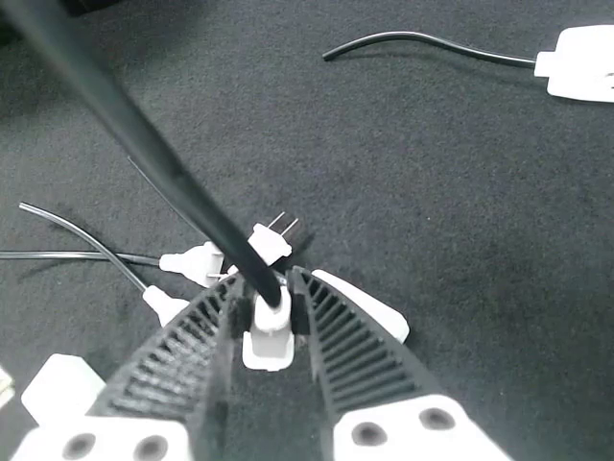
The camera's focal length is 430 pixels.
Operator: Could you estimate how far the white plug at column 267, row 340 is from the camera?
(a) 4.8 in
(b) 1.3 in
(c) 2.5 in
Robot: a
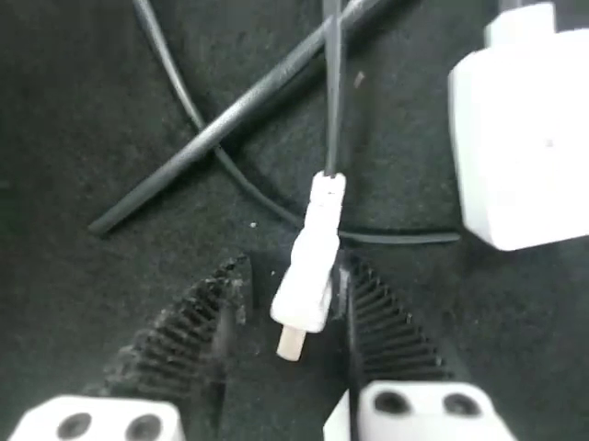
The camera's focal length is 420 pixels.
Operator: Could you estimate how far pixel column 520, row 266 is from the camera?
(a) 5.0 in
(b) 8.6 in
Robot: a
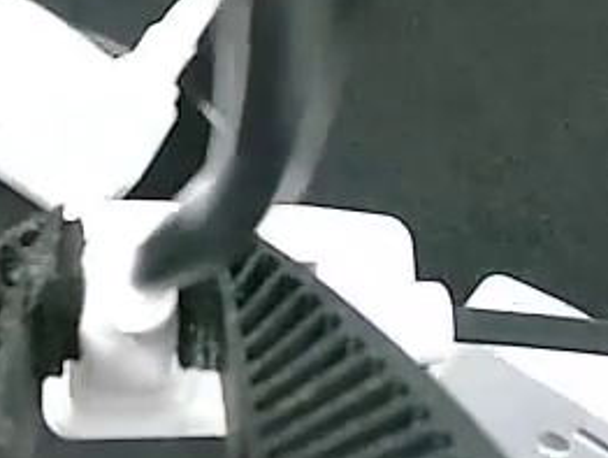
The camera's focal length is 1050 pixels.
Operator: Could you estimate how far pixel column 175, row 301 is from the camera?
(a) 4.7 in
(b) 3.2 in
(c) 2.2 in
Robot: a
